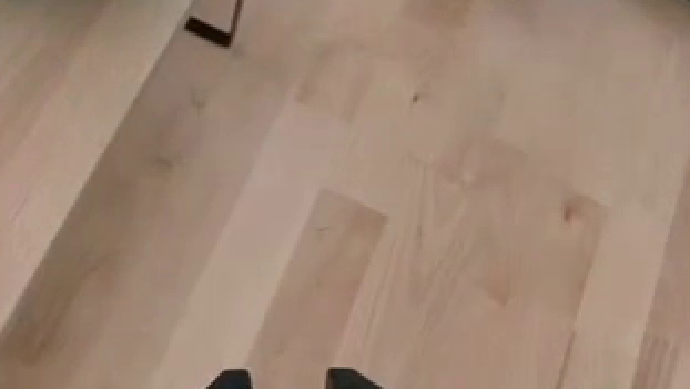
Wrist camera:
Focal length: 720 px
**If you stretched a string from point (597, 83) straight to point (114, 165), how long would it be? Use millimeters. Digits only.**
363

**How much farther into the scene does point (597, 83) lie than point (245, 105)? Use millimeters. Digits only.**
88

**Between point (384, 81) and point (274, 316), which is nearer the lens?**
point (274, 316)

